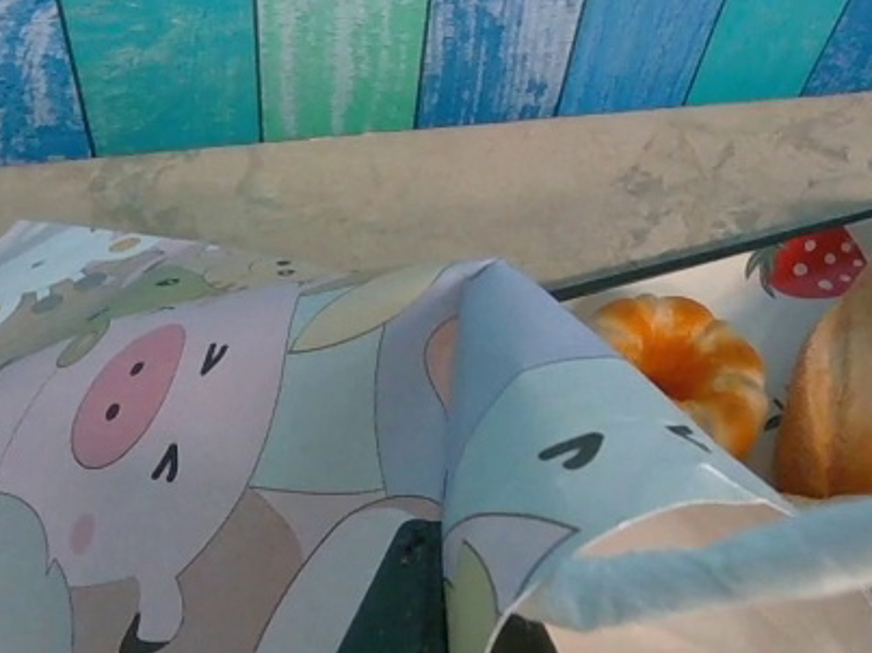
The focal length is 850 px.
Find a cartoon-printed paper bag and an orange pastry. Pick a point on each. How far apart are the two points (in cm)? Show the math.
Cartoon-printed paper bag: pixel (174, 513), depth ≈ 14.1 cm
Orange pastry: pixel (676, 340), depth ≈ 37.2 cm
Difference in the image plane ≈ 14.9 cm
Depth difference = 37.2 - 14.1 = 23.1 cm
Distance = sqrt(difference in the image plane^2 + depth difference^2) = sqrt(14.9^2 + 23.1^2) = 27.5 cm
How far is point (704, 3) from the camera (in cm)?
51.6
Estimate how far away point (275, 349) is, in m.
0.16
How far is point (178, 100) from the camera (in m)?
0.47
